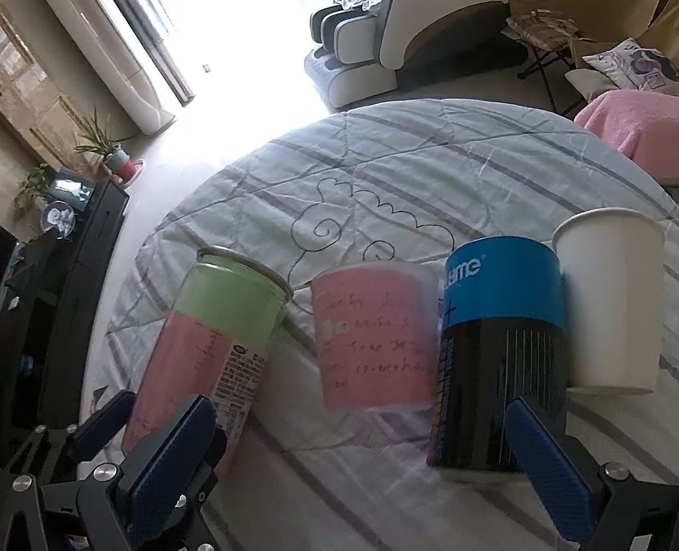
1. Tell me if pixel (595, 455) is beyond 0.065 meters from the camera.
yes
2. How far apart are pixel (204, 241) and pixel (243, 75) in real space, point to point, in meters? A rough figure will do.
2.4 meters
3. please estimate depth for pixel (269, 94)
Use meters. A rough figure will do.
1.9 meters
